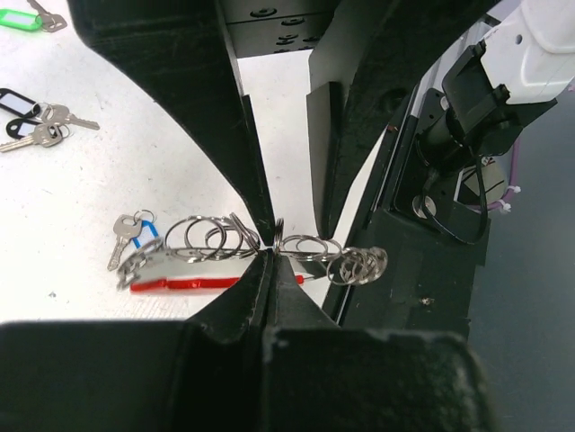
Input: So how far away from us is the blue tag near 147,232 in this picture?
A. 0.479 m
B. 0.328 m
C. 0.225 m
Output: B
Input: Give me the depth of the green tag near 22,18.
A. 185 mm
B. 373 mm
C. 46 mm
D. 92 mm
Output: B
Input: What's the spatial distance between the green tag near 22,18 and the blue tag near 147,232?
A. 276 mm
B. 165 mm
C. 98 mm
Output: A
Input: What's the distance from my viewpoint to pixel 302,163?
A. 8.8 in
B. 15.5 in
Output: B
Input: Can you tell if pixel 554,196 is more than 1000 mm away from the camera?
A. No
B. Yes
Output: A
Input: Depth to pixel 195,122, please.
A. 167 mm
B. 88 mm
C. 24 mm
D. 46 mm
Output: B
